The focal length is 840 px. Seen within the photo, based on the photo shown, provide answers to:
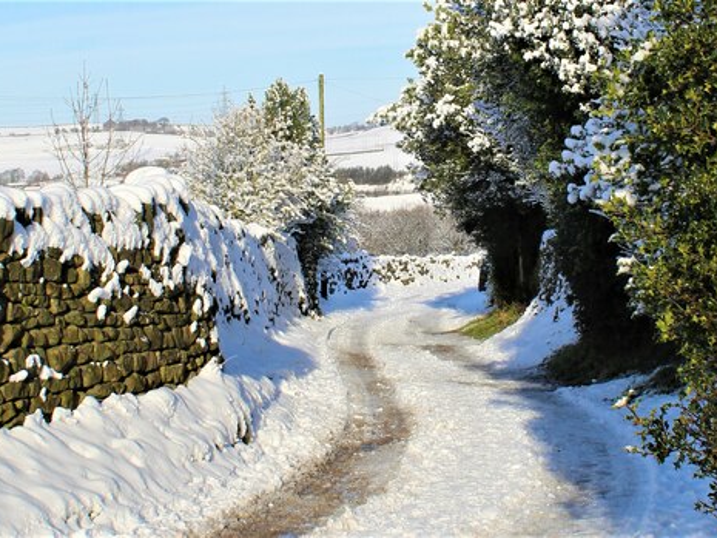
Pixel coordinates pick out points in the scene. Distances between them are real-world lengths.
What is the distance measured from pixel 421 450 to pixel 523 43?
26.5 feet

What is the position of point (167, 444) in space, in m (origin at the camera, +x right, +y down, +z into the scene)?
(-2.22, 2.05, 9.81)

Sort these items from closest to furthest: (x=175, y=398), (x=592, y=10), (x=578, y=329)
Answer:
(x=175, y=398) < (x=592, y=10) < (x=578, y=329)

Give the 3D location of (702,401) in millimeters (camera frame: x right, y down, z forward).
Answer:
(2308, 890, 5538)

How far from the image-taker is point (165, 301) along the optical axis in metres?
11.6

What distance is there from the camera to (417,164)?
33535 millimetres

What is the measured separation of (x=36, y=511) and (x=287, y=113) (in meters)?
32.7

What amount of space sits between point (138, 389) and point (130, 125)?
1923 cm

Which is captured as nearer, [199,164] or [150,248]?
[150,248]

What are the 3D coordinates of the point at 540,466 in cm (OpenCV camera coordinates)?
(227, 246, 1035)

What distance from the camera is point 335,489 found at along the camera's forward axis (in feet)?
32.4

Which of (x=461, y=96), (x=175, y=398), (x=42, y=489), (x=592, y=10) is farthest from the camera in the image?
(x=461, y=96)

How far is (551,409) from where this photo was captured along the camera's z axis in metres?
14.1

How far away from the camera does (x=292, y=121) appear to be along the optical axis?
1538 inches

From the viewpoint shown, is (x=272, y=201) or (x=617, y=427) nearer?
(x=617, y=427)

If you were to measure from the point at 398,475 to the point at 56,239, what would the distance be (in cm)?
489

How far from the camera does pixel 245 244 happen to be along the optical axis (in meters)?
23.3

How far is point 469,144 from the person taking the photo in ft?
81.9

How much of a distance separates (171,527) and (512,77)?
11.7m

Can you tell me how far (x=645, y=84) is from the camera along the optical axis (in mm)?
6083

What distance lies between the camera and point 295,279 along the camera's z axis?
31.9m

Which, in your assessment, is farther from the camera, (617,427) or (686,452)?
(617,427)

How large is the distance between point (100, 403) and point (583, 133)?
6963 millimetres
